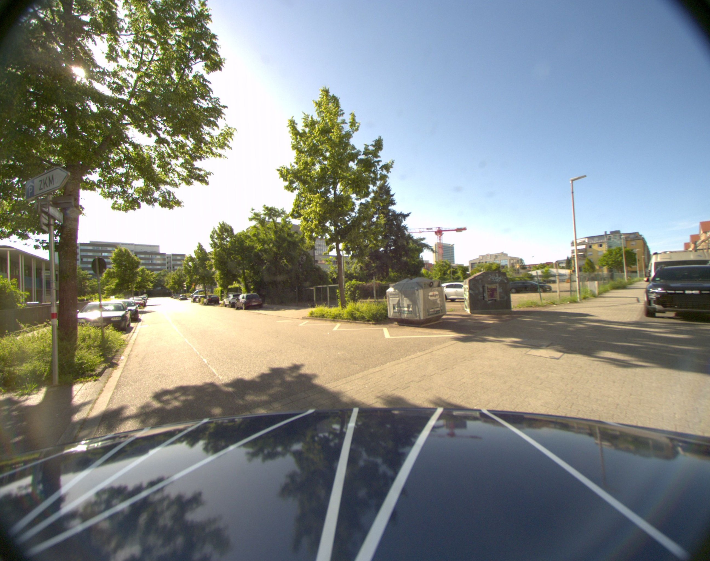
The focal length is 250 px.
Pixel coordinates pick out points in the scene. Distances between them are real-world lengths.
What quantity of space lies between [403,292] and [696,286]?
27.7 ft

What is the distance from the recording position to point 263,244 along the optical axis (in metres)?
28.8

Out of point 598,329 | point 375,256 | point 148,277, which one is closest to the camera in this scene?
point 598,329

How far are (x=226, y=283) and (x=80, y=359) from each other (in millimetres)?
25654

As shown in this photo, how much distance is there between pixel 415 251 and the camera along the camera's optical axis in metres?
48.2

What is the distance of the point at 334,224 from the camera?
11.6 m

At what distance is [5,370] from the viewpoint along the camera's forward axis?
4606 mm

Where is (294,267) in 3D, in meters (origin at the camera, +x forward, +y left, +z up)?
(30.82, 7.71, 1.91)

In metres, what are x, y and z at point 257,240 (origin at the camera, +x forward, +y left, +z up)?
(28.40, 11.26, 4.86)

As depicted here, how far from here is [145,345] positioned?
8.66 metres

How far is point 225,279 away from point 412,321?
89.2 feet

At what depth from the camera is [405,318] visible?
8364 millimetres

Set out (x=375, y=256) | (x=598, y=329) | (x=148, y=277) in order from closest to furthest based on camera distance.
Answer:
1. (x=598, y=329)
2. (x=375, y=256)
3. (x=148, y=277)

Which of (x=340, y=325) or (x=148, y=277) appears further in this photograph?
(x=148, y=277)

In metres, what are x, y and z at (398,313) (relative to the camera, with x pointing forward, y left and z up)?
(8.60, -1.46, -1.04)

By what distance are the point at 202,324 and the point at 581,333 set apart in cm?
1644

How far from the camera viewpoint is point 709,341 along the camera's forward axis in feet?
18.3

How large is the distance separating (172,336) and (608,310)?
723 inches

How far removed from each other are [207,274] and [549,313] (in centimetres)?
4554

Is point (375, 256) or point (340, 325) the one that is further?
point (375, 256)

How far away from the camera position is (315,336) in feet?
27.7

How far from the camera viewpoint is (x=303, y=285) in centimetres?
3145

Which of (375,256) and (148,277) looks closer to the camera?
(375,256)
